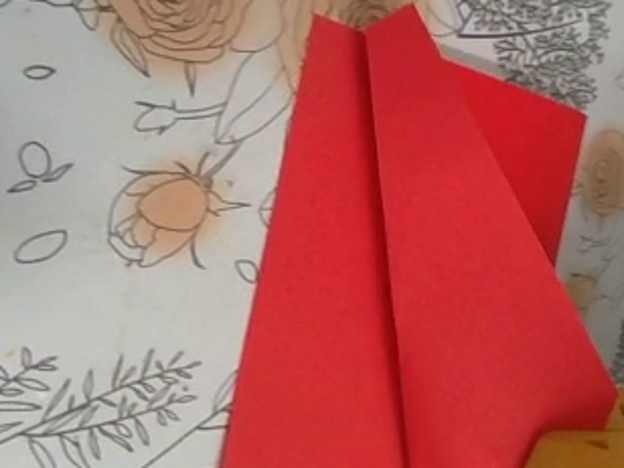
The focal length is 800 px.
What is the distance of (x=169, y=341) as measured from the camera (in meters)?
0.152

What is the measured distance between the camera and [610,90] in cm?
22.5

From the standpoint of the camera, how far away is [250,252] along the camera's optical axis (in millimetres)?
159

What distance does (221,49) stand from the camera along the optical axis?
146 millimetres

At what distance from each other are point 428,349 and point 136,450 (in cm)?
6.6

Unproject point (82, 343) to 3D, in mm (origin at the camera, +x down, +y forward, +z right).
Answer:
(18, 142, -38)

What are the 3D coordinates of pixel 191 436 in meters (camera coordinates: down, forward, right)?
(0.039, 0.159, -0.023)

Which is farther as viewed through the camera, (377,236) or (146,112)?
(377,236)

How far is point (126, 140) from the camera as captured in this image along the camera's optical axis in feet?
0.456

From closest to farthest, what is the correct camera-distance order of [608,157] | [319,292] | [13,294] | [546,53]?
[13,294]
[319,292]
[546,53]
[608,157]

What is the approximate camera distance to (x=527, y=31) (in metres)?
0.197

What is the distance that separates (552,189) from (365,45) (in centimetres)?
7.8

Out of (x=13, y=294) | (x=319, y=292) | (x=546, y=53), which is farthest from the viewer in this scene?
(x=546, y=53)

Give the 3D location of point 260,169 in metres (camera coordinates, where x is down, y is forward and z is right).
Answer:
(-0.013, 0.156, -0.010)

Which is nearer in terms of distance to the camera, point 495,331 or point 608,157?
point 495,331

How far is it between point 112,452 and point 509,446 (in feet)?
0.300

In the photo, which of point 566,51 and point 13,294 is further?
point 566,51

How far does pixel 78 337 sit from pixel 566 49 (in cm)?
14.4

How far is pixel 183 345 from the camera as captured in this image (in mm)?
154

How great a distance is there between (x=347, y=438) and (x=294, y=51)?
3.38 inches

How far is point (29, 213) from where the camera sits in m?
0.132

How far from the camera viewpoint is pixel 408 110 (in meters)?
0.163
